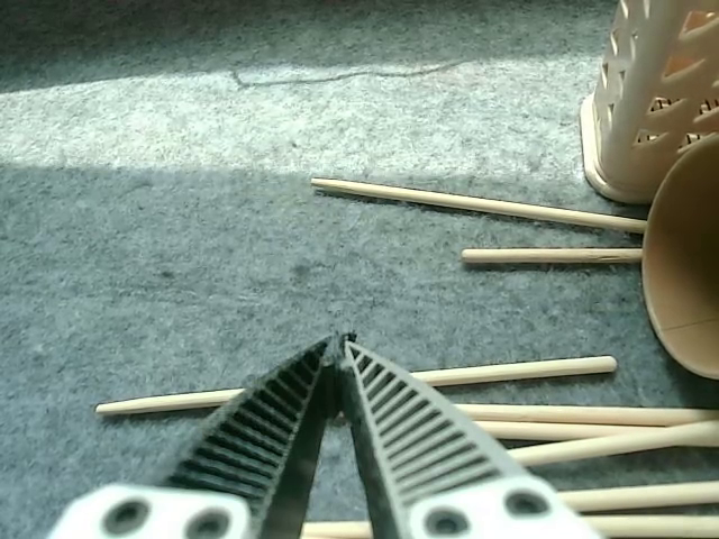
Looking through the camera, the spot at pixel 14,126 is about 314 mm away.
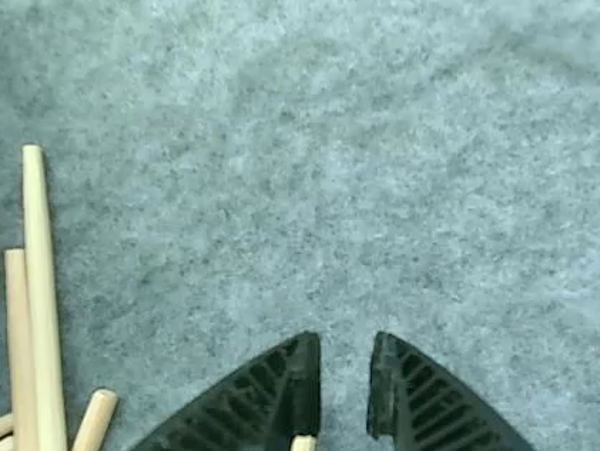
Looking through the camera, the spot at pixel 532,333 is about 139 mm away.
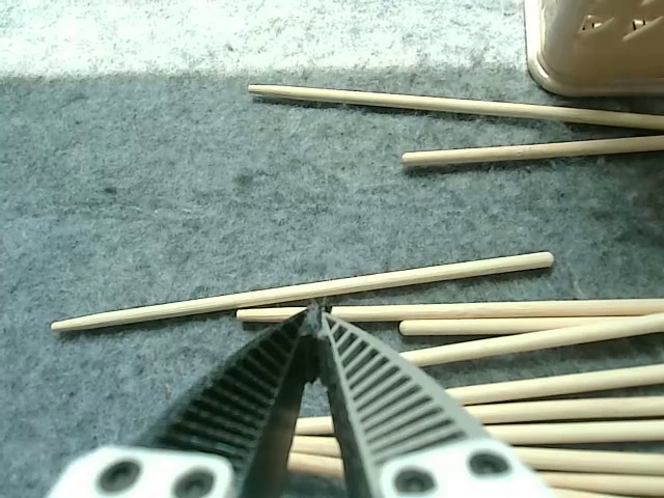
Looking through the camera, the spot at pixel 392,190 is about 192 mm away.
